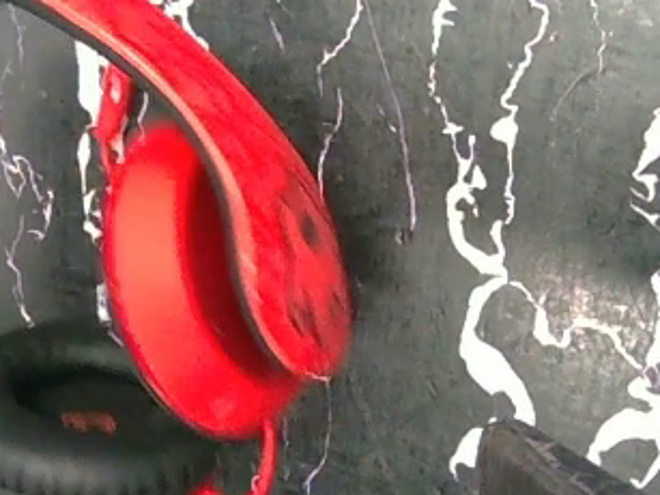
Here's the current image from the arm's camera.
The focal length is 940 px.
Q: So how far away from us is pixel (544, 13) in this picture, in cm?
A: 26.2 centimetres
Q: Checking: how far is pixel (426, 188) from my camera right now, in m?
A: 0.283 metres
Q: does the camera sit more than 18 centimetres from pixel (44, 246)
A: yes
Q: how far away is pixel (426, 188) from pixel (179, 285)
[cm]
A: 9.2 centimetres
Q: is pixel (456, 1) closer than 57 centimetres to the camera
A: yes
